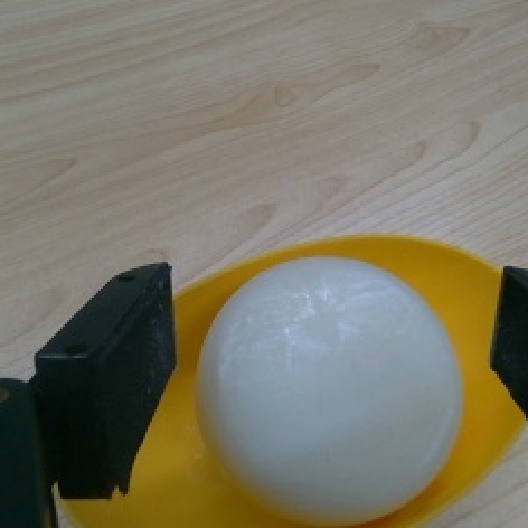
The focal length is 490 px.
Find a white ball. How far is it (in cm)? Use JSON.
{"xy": [330, 376], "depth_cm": 11.1}
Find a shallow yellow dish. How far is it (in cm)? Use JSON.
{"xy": [182, 500], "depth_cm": 12.4}
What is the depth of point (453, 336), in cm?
14.7
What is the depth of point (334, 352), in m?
0.114
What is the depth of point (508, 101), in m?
0.255
